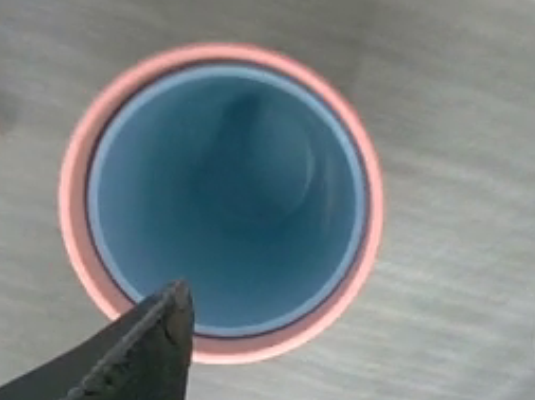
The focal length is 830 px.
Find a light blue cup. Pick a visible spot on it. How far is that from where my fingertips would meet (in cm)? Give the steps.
Where the fingertips would meet: at (374, 301), depth: about 14.9 cm
Light blue cup: at (229, 178), depth: about 34.6 cm
Forward = object depth - fingertip depth = 34.6 - 14.9 = 19.7 cm
Right of the fingertips: about -6.5 cm
Down from the fingertips: about -2.7 cm
Distance = sqrt(forward^2 + right^2 + down^2) = sqrt(19.7^2 + (-6.5)^2 + (-2.7)^2) = 20.9 cm
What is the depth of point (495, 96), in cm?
35.1
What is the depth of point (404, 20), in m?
0.344
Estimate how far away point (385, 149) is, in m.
0.351
